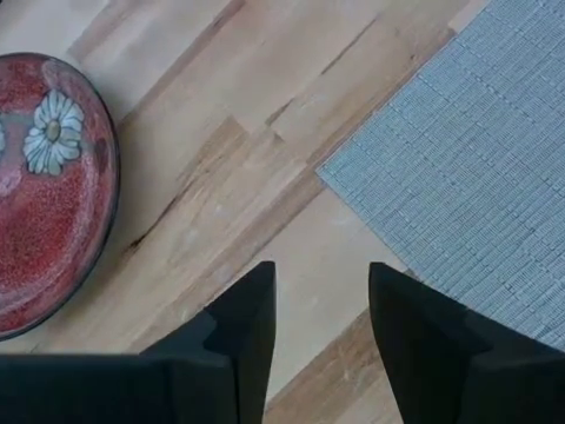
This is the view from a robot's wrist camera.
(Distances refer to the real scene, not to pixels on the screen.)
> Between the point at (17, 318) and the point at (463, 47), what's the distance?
13.6 inches.
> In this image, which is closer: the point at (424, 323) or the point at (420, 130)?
The point at (424, 323).
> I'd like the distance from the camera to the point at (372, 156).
9.3 inches.
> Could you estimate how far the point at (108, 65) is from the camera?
12.0 inches.
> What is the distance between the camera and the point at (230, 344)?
2.4 inches.
